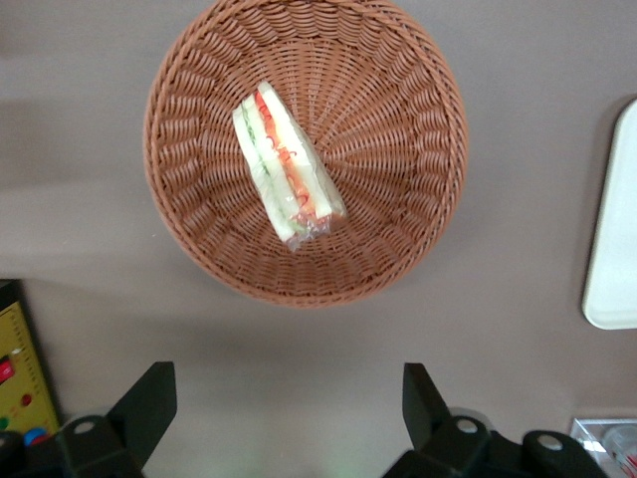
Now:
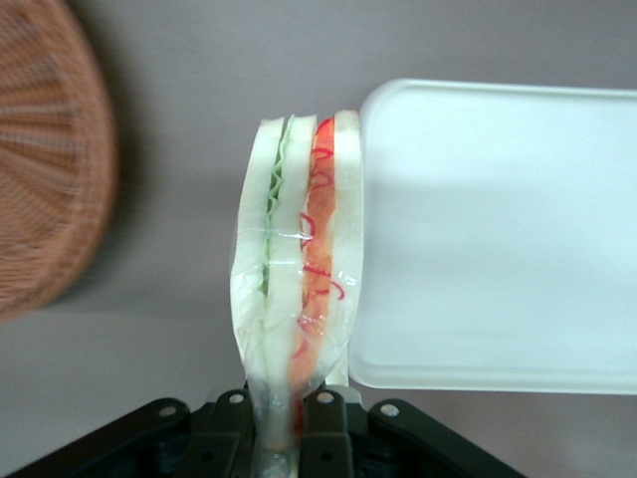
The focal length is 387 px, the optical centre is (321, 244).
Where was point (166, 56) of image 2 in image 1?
[470, 92]
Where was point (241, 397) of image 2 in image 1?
on the gripper
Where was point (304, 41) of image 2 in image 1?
[573, 68]
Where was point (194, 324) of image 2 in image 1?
[463, 290]
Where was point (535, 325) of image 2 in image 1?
out of view
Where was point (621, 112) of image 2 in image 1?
out of view
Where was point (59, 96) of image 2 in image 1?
[398, 130]
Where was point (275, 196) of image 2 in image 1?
out of view
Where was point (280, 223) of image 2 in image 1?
out of view
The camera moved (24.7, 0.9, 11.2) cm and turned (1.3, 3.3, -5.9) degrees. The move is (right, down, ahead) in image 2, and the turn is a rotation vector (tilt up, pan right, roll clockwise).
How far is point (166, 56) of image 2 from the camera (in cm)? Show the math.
Same point in image 1: (470, 92)
Lens distortion: small
Corrected for the turn = (470, 92) rotated by (-1.3, -3.3, 5.9) degrees = (458, 120)
Disparity in x = 458 - 166 = 292 px
Pixels from centre = 458 - 321 = 137 px
Depth = (focal length * move right - pixels from centre * move ahead) / disparity = (387 * 24.7 - 137 * 11.2) / 292 = (9558.9 - 1534.4) / 292 = 8024.5 / 292 = 27.5 cm
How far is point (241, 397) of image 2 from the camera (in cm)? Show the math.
Same point in image 1: it moves with the camera, so can't triangulate
Estimated depth: about 11.7 cm
